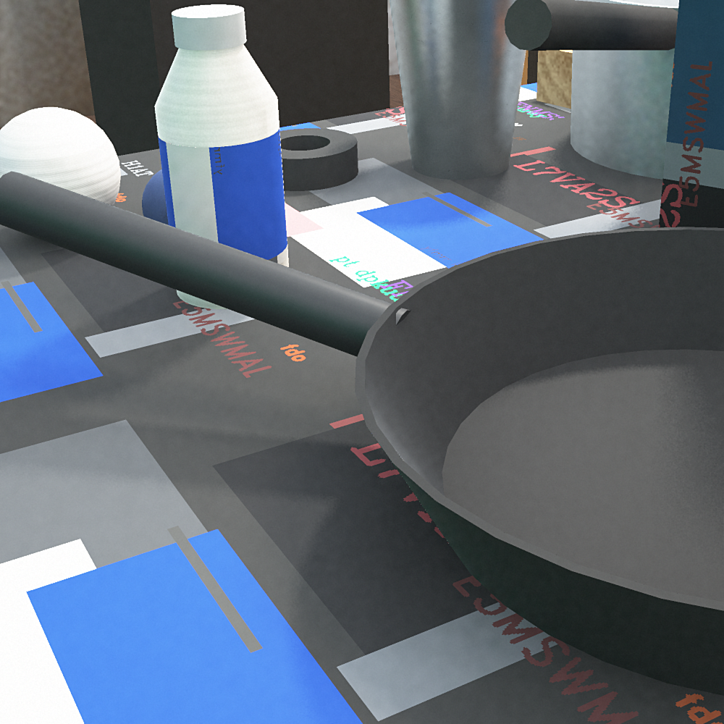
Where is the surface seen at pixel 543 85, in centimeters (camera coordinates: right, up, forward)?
(12.8, 19.6, 80.0)

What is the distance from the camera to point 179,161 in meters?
0.477

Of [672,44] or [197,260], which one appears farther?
[672,44]

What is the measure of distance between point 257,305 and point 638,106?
0.326m

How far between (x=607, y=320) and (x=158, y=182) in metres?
0.238

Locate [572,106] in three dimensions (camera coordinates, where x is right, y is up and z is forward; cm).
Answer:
(13.0, 15.8, 69.8)

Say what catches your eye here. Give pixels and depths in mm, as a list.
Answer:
- bottle [221,139]: 468 mm

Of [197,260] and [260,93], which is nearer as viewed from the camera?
[197,260]

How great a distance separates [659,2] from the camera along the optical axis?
0.744m

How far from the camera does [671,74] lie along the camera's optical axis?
24.21 inches

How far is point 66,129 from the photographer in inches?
21.83

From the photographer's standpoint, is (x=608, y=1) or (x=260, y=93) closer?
(x=260, y=93)

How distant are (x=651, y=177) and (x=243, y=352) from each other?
0.299 m

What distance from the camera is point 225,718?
28.2 cm

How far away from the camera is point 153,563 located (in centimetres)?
33.9

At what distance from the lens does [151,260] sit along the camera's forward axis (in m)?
0.415

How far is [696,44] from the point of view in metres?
0.480

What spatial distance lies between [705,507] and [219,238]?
0.239 m
